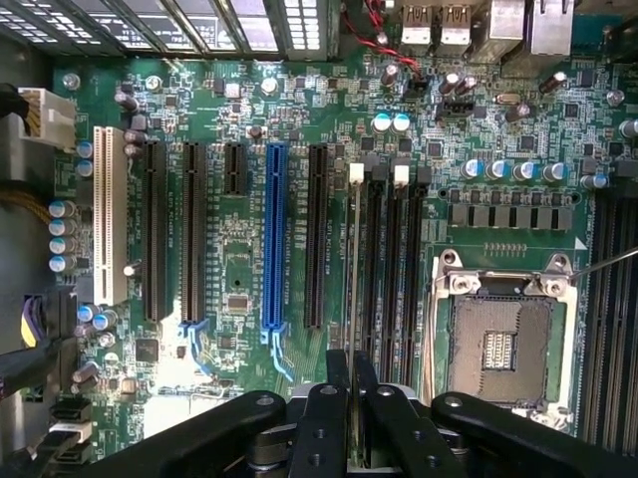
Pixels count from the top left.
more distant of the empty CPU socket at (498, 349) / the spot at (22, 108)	empty CPU socket at (498, 349)
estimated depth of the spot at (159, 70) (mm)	196
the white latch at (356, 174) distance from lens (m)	0.179
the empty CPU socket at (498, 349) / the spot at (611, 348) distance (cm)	5.6
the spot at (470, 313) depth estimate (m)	0.198
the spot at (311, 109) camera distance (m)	0.196
